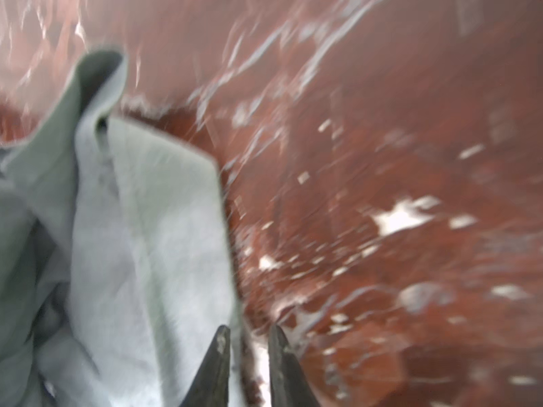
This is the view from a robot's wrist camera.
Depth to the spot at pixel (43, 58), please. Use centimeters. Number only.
18.2
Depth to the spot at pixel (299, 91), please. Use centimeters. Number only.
8.8
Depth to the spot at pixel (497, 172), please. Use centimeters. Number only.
6.7
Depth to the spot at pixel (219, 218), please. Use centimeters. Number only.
10.5
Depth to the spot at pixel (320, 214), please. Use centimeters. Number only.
8.7
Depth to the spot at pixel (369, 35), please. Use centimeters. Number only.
7.8
